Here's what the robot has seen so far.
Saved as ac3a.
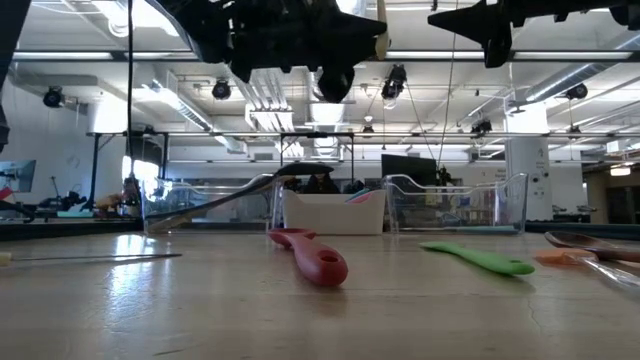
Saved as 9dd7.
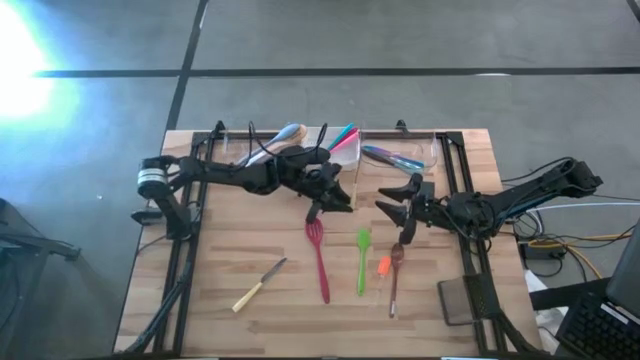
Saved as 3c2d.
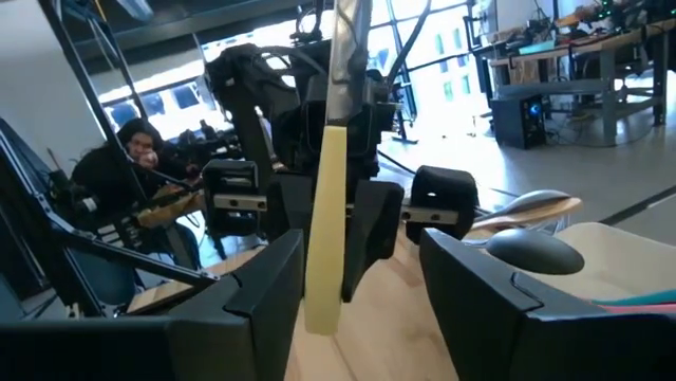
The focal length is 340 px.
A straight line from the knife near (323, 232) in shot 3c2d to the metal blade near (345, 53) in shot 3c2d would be 11.3 cm long.
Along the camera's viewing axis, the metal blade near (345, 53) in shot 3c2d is 20.3 cm out.
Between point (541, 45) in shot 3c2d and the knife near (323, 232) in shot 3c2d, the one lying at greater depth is point (541, 45) in shot 3c2d.
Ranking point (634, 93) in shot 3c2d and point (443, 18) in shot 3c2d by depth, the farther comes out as point (443, 18) in shot 3c2d.
